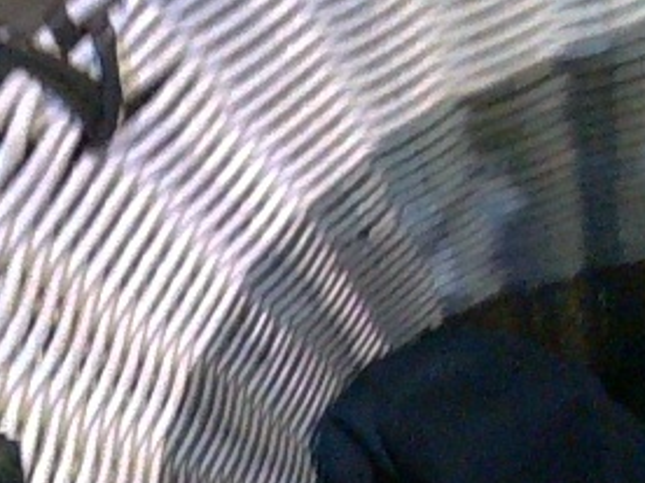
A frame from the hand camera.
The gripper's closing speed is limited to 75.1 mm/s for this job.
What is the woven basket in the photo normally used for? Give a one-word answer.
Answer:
Storage
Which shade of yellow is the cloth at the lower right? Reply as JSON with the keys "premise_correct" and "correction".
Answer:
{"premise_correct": false, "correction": "The cloth is not yellow; it is dark navy blue."}
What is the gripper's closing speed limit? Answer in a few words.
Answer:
75.1 mm/s
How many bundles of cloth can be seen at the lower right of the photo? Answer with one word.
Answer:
One
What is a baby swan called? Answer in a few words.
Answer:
A cygnet
What margin of depth does the spot at <337, 351> have over the woven basket @ <286, 208>?
Answer:
6.7 cm.
